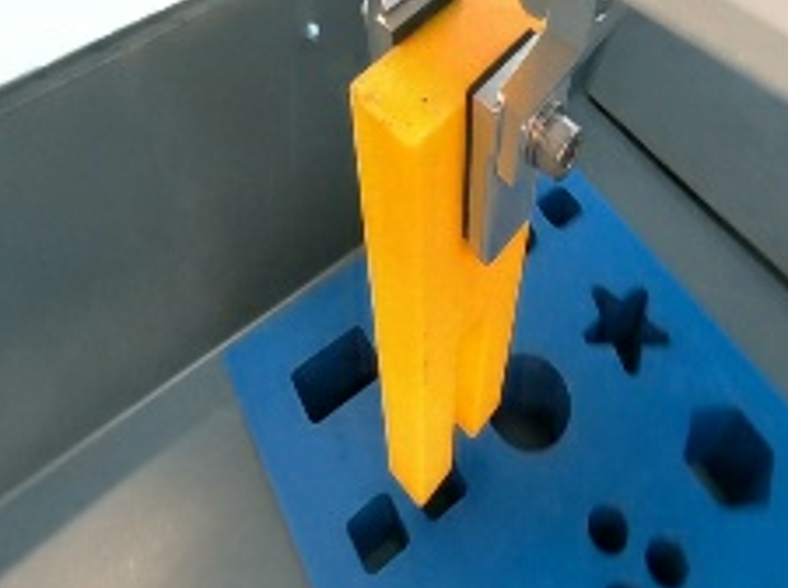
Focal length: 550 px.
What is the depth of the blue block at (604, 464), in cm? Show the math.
Real size ≈ 23.5 cm
Edges: (313, 580), (778, 396)
Size in the image = √((778 − 313)² + (580 − 396)²) = 500 px
Depth = focal length × real size ÷ size in the image = 550 × 23.5 ÷ 500 = 25.9 cm
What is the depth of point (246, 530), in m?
0.299
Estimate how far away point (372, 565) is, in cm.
28.2
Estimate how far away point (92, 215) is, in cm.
28.5
